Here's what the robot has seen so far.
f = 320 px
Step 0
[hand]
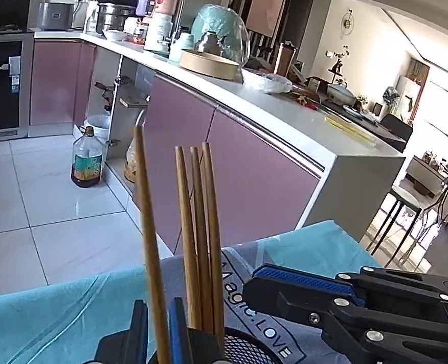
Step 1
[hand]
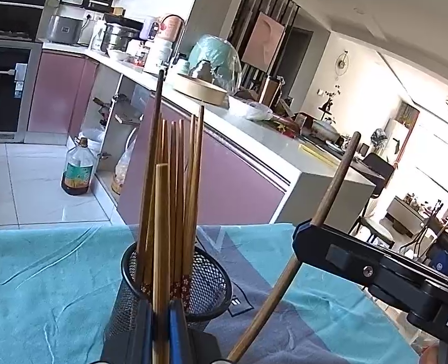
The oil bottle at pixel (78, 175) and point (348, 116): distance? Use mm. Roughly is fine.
roughly 4561 mm
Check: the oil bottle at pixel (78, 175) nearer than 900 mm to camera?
no
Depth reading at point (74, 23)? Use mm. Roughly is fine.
roughly 1764 mm
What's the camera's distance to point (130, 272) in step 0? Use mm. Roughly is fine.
roughly 279 mm
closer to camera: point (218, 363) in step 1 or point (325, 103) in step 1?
point (218, 363) in step 1
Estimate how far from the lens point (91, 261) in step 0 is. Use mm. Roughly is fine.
roughly 1127 mm
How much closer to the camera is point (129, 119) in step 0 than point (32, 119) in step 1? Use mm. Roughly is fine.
327 mm
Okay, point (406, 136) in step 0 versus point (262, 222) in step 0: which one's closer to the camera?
point (262, 222) in step 0
